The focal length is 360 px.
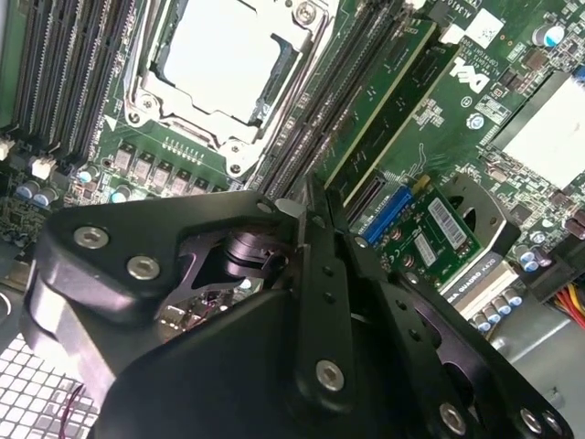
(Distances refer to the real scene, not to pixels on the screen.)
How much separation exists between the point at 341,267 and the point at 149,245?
5.2 centimetres

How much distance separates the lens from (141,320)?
2.76 inches

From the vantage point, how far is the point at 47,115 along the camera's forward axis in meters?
0.176

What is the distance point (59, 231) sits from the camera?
7.0 cm

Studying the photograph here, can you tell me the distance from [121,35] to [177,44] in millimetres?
28

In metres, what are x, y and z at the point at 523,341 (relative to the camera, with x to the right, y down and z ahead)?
(0.150, 0.081, 0.231)

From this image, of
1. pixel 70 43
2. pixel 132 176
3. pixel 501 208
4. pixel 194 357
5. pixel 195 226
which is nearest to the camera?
pixel 194 357

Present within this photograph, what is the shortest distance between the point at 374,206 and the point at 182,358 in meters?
0.160

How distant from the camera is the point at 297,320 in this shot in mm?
76

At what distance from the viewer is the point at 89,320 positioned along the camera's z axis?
0.068 m

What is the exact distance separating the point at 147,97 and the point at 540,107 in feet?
0.602

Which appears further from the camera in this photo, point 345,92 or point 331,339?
point 345,92

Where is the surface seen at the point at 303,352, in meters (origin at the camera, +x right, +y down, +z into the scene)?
(0.002, 0.025, 0.067)

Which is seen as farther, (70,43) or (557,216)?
(557,216)

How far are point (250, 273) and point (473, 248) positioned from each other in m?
0.085

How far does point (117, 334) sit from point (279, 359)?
3.1cm

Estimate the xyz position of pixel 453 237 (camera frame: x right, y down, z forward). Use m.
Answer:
(0.067, 0.008, 0.149)

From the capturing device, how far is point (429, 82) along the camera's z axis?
144 millimetres

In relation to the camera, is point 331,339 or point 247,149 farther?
point 247,149

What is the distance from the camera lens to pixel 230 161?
7.49 inches

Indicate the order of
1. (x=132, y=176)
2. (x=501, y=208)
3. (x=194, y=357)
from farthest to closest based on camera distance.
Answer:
(x=132, y=176)
(x=501, y=208)
(x=194, y=357)

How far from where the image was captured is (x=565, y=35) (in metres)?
0.159

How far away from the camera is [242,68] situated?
0.530 feet
